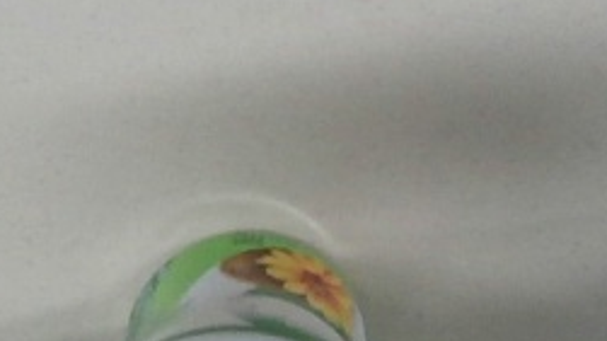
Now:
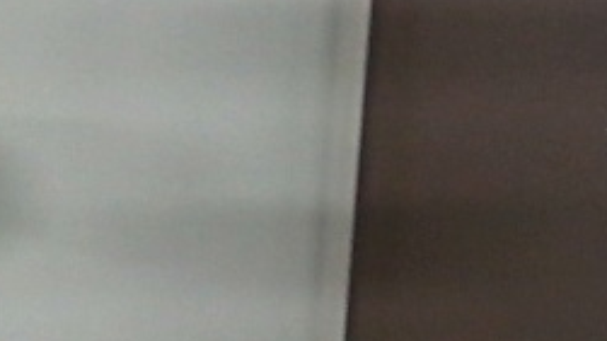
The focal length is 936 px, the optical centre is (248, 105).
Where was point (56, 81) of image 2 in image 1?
[551, 148]
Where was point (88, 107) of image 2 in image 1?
out of view
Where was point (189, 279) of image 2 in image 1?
out of view
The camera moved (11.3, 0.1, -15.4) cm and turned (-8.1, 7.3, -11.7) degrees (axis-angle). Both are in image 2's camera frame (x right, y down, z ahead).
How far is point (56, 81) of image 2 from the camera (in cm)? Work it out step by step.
Match in image 1: (551, 148)
Lens distortion: small
Corrected for the turn = (551, 148) rotated by (8.1, -7.3, 11.7) degrees = (423, 64)
Shift in x = 423 − 56 = 367 px
Pixels from centre = 423 − 248 = 175 px
Depth = (focal length × move right − pixels from centre × move ahead) / shift = (936 × 11.3 − 175 × (-15.4)) / 367 = (10576.8 − (-2695)) / 367 = 13271.8 / 367 = 36.2 cm
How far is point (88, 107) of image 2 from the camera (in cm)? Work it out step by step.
Match in image 1: out of view, so can't triangulate
Estimated depth ≈ 36.3 cm
